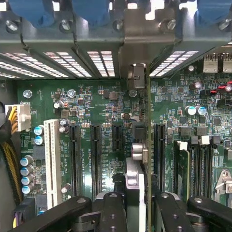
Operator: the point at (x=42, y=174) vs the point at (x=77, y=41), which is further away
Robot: The point at (x=42, y=174).
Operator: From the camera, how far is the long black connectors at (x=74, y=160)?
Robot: 0.186 metres.
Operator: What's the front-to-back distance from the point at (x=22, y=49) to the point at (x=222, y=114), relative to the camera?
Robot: 0.097 metres.
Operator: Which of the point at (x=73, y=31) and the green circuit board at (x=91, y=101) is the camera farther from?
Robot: The green circuit board at (x=91, y=101).
